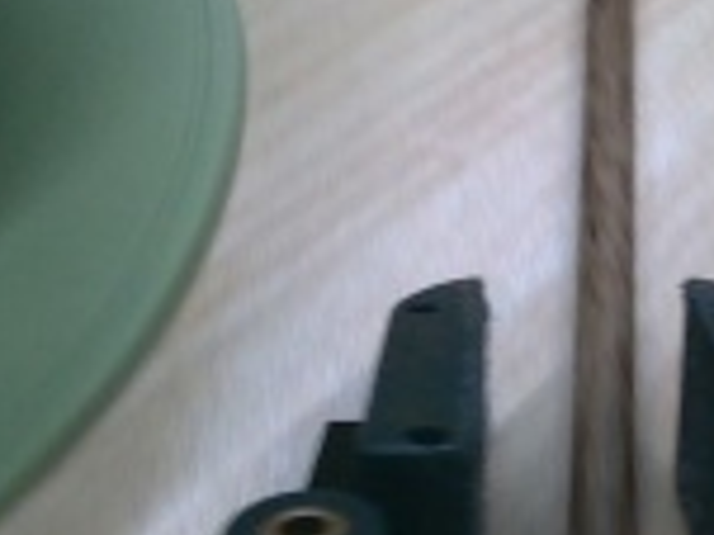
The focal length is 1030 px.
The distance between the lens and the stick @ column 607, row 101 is 150 mm.
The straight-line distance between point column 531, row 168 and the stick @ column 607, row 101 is 16 mm.
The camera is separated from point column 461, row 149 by 151 mm.
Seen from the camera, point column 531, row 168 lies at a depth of 148 mm.
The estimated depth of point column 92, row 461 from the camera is 121 mm.
